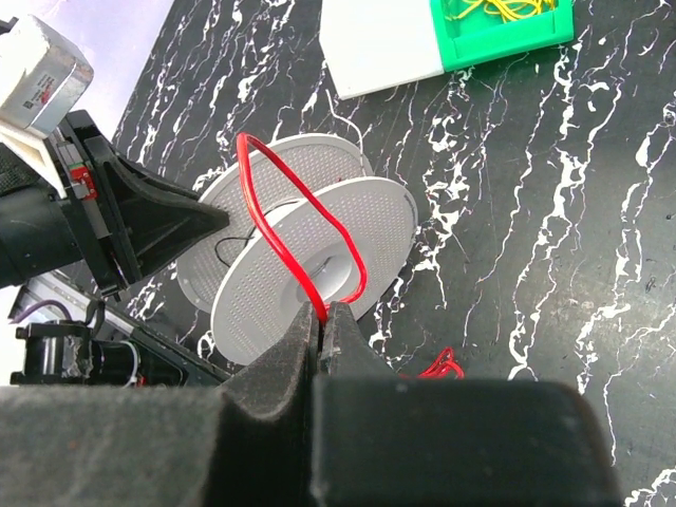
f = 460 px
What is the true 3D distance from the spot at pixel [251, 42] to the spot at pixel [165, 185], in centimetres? 43.8 centimetres
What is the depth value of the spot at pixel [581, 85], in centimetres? 42.2 centimetres
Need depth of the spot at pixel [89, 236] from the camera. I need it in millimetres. 253 millimetres
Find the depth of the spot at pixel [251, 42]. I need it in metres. 0.666 metres
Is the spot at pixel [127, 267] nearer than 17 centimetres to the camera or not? no
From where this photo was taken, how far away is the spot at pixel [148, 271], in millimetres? 317 millimetres
